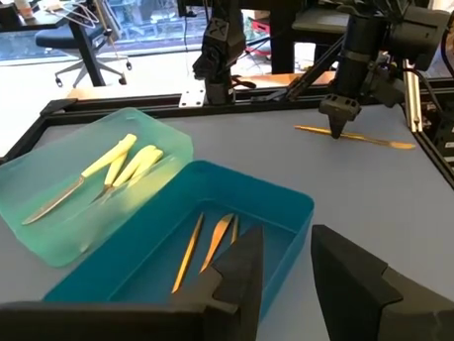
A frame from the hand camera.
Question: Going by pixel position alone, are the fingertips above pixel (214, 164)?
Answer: No.

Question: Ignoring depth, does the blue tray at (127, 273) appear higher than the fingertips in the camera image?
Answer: No.

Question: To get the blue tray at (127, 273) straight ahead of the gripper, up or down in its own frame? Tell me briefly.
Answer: The gripper should go down.

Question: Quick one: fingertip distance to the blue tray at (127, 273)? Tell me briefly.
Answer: Distance is 327 mm.

